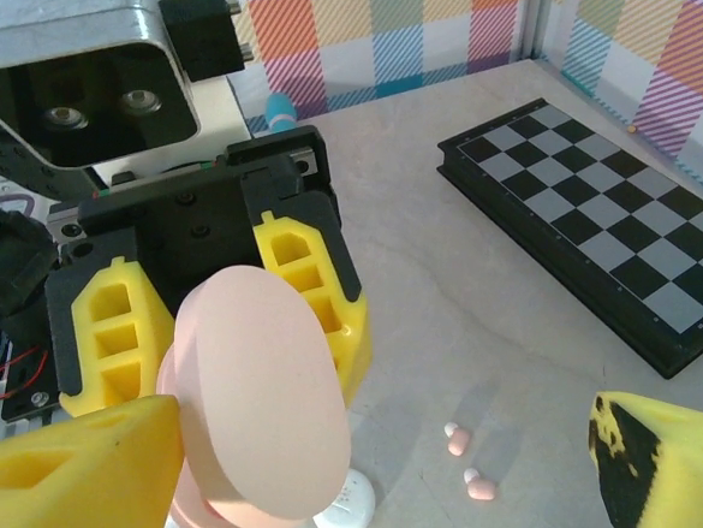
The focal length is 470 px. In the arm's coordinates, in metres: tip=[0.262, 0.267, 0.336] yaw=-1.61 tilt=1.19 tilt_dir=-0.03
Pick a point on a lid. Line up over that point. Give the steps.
Lid: pixel (258, 396)
Spot straight below the gripper: below the image
Gap right in the image ≈ -0.027 m
Gap up in the image ≈ 0.006 m
Image right, in the arm's axes = (cos(yaw), sin(yaw)) = (cos(-1.61), sin(-1.61)) = (-0.039, -0.999)
Image up, in the arm's axes = (-sin(yaw), cos(yaw)) = (0.999, -0.039)
Move = gap right · image right + gap up · image up = -0.027 · (-0.039, -0.999) + 0.006 · (0.999, -0.039) = (0.007, 0.027) m
Target = tip + move = (0.262, 0.267) + (0.007, 0.027) = (0.269, 0.294) m
Distance to move = √(0.007² + 0.027²) = 0.028 m
Lined up already (within 0.02 m)? 0.028 ≥ 0.02, so no
